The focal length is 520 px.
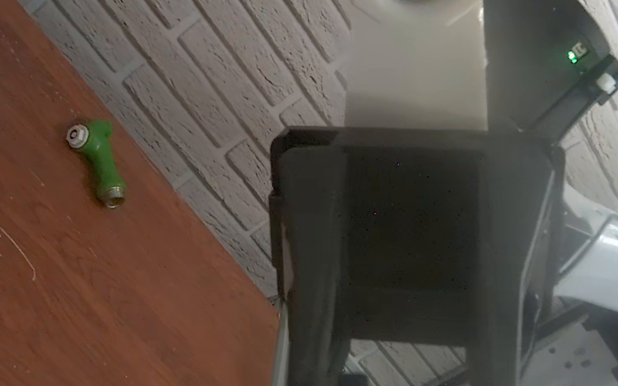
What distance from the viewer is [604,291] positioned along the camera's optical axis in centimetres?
35.4

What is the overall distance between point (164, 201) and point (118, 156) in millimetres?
72

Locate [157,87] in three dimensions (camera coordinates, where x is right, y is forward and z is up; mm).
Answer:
(-186, 664, 126)

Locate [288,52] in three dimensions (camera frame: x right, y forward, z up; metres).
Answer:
(-0.023, 0.635, 0.164)

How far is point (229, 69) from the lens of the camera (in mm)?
649

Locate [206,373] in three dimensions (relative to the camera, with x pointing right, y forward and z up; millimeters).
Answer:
(-98, 546, -165)

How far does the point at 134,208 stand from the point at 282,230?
1.513 feet

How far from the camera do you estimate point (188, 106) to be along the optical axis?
67.2 centimetres

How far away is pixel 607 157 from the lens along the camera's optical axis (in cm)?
65.5

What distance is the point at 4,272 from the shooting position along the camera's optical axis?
41.5 cm

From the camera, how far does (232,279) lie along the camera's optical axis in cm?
68.2

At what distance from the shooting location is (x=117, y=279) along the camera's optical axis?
0.505 m

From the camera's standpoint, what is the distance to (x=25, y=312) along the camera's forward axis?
0.412m

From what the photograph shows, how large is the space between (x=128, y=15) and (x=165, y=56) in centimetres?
6.0

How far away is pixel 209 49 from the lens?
640 millimetres

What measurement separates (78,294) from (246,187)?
288 millimetres

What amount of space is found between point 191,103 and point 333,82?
0.182 m
